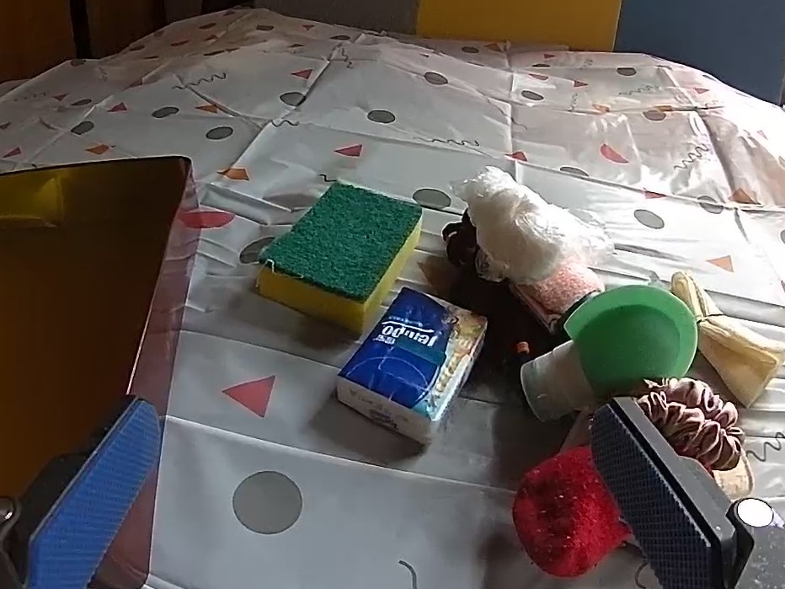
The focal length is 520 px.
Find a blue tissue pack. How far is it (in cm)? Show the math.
Pixel: (417, 356)
Edges: (368, 334), (461, 387)
Size in pixels = √((461 − 368)² + (387 − 334)²) = 107 px
Real size ≈ 5.4 cm
Depth = focal length × real size ÷ size in pixels = 520 × 5.4 ÷ 107 = 26.2 cm
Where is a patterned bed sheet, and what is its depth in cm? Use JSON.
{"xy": [342, 588], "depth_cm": 17.9}
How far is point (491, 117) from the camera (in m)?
0.582
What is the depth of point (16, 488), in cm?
18.8
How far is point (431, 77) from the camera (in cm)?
63.0
